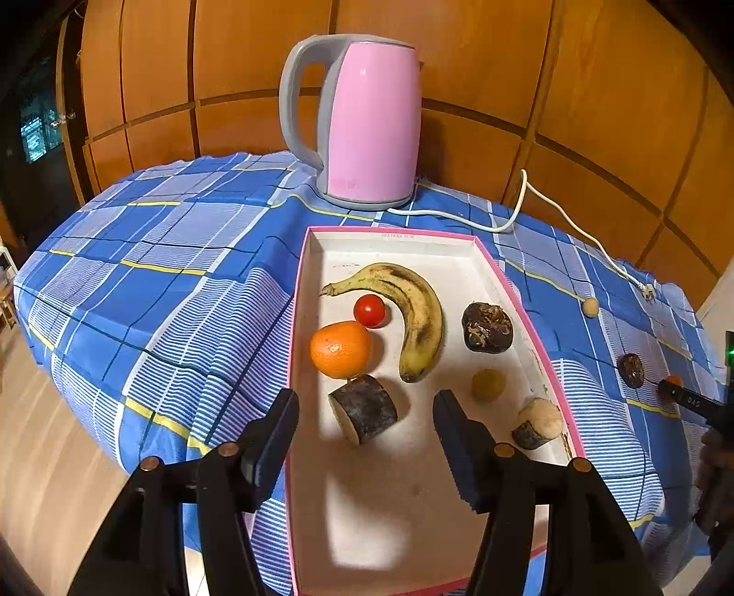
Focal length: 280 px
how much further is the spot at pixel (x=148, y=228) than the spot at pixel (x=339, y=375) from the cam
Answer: 14.8 cm
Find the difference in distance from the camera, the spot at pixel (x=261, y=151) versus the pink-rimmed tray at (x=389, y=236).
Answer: 25.2 cm
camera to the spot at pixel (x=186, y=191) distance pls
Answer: 40.8 cm
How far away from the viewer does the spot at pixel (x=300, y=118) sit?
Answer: 45.3 cm
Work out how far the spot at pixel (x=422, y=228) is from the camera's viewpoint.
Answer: 34.3 cm
